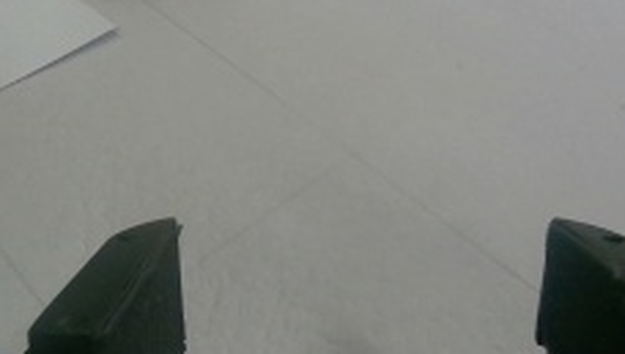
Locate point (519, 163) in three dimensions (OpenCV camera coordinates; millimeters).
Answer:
(62, -4, 180)

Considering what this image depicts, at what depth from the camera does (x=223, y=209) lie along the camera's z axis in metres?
0.160

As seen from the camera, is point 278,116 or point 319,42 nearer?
point 278,116

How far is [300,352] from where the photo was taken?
133 millimetres

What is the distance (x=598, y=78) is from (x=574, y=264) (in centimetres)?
14.7

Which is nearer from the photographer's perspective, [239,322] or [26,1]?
[239,322]

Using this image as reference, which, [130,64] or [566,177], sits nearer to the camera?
[566,177]

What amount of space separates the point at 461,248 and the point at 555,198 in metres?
0.036

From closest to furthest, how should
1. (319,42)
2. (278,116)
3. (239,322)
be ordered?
1. (239,322)
2. (278,116)
3. (319,42)

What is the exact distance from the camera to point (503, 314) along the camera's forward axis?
14.4cm

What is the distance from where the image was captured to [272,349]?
133mm

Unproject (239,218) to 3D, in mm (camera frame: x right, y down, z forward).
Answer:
(-19, 11, 158)

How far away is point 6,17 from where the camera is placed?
21.0cm

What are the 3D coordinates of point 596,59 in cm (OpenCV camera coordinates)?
(10.2, -4.2, 21.9)

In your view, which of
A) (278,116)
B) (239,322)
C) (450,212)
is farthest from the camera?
(278,116)

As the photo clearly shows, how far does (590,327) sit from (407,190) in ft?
0.294

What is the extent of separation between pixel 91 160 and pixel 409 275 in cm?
9.3

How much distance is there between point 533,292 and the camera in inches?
5.84

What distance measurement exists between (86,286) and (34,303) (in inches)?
2.86

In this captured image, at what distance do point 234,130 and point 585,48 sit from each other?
0.136 metres

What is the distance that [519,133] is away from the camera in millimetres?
189

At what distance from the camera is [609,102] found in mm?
203

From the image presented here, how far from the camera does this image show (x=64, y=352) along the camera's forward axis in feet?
0.211
